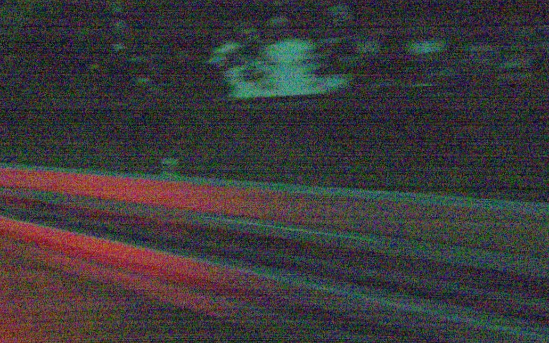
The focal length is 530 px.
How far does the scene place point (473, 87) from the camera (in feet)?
55.6

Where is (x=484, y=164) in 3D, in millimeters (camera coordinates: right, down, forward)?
(6060, -226, 15960)

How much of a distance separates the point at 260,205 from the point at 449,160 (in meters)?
6.45

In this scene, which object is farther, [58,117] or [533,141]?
[58,117]

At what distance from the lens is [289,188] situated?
1860 cm

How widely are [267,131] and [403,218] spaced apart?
12.0 meters

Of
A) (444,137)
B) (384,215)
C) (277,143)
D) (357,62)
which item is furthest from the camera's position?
(277,143)

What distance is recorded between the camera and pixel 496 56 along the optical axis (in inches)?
681

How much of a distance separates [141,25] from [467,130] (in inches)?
653

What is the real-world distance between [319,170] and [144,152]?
1035 cm

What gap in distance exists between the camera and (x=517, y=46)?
15544 millimetres

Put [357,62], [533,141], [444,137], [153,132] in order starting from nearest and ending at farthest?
[533,141]
[444,137]
[357,62]
[153,132]

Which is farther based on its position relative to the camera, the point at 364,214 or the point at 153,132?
the point at 153,132

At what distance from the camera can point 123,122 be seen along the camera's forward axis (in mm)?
26485

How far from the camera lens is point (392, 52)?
17.8 m

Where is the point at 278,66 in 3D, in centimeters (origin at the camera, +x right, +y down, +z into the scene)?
(16, -430, 2223)

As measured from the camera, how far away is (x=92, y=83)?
91.0ft

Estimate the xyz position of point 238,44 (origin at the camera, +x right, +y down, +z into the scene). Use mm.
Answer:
(-1796, -6191, 26158)

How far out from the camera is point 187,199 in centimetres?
1491

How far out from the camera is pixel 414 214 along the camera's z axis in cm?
1267

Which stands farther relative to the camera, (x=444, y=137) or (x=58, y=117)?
(x=58, y=117)

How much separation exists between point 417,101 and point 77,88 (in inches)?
743

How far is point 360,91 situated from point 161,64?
9265mm
